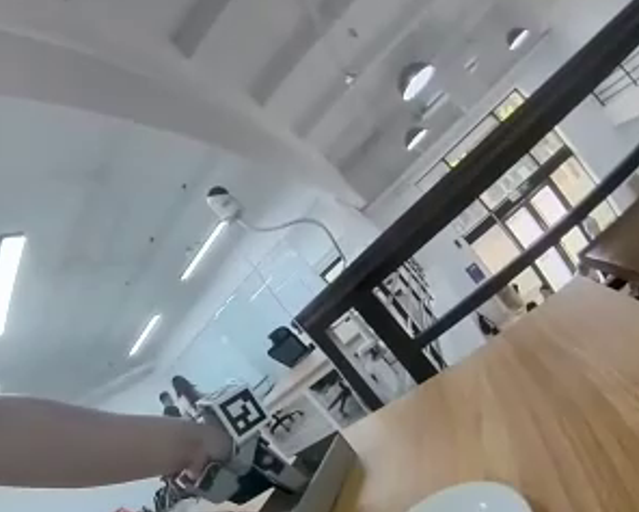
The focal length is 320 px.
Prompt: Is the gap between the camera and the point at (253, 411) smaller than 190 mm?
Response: no

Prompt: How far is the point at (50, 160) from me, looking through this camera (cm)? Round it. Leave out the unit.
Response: 249

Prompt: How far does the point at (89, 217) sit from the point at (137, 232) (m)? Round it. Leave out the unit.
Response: 1.05

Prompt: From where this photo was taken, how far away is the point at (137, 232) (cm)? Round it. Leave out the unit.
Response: 444

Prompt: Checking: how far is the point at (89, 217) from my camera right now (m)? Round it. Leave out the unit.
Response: 3.40

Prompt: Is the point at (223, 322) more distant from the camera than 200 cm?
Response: yes

